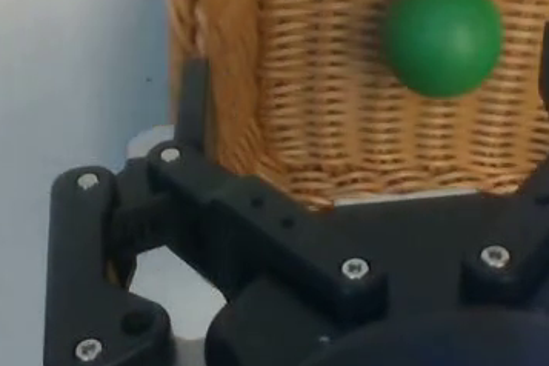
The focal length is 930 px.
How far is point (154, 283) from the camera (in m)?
0.451
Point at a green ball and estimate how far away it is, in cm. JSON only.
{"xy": [442, 26], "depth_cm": 32.8}
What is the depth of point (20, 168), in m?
0.410
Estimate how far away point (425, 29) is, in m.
0.330
